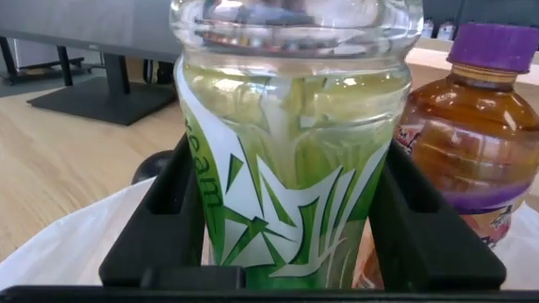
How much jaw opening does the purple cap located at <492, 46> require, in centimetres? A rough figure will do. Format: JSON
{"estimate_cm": 2}

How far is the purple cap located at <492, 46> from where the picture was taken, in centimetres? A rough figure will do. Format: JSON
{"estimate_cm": 13}

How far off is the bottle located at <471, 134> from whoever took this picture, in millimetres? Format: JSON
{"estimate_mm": 131}

